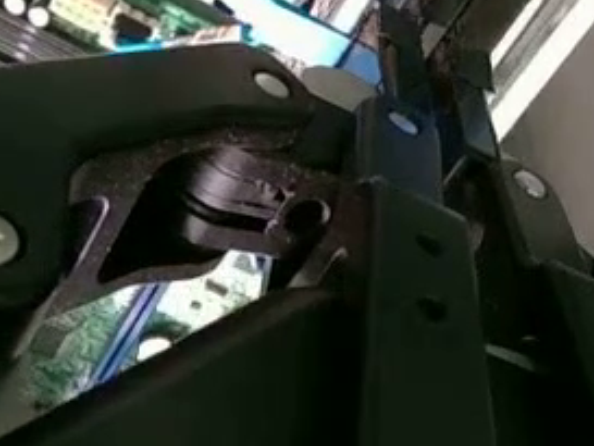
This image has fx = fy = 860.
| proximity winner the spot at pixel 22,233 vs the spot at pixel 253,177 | spot at pixel 22,233 |
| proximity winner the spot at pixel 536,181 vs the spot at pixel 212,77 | spot at pixel 212,77 |
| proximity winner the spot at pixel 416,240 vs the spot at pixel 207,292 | spot at pixel 416,240 |
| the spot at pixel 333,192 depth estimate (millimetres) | 112 |
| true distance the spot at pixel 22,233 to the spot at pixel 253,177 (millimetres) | 40 |
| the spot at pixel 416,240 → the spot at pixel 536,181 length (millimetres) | 42 |
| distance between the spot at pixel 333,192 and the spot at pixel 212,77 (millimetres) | 22 |
